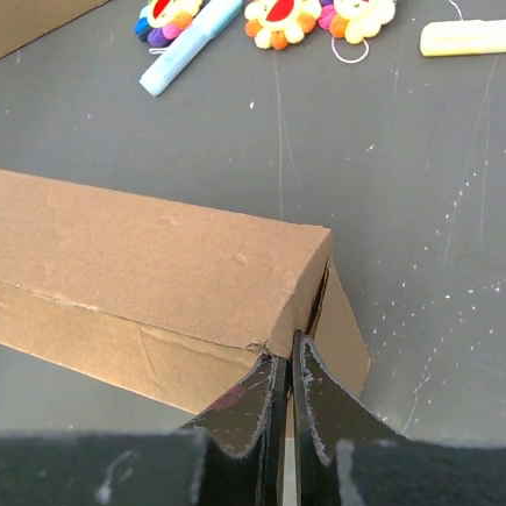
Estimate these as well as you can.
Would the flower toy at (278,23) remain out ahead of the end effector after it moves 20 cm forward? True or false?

true

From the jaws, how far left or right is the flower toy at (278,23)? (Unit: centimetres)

1.6 left

